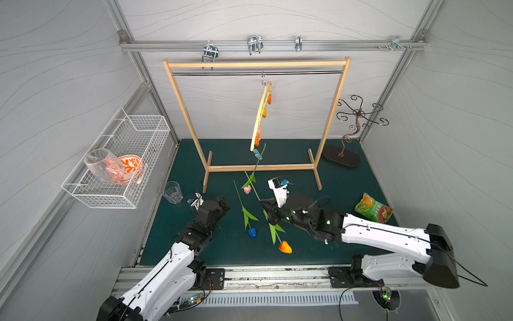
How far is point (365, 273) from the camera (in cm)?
62.1
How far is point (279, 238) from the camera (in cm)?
68.0
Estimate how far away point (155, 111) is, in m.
1.06
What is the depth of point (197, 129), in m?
1.20
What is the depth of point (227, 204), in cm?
77.4
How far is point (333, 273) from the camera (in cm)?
76.2
